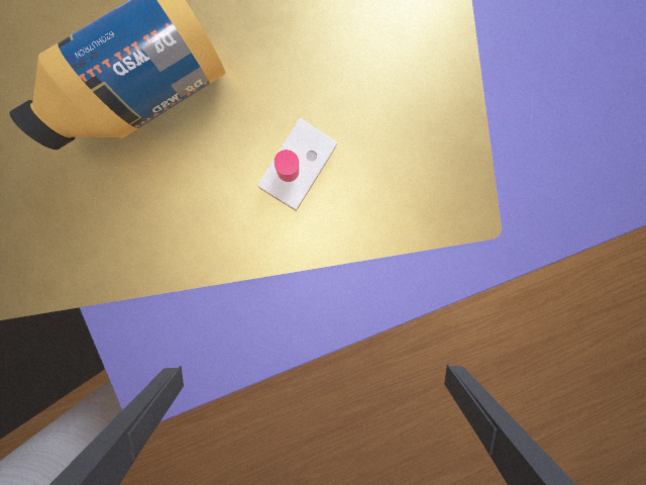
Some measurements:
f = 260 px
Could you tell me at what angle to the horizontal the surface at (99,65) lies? 20°
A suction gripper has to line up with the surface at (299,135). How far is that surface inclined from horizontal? 0°
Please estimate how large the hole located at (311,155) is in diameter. 1 cm
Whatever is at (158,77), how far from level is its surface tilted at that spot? 58°
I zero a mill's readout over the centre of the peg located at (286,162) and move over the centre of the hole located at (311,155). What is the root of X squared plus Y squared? 2 cm
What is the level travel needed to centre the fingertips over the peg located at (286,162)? 11 cm
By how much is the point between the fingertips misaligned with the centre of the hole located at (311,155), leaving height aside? 12 cm
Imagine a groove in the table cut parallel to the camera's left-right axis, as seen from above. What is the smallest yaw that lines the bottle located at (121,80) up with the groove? 34°
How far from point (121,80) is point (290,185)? 13 cm
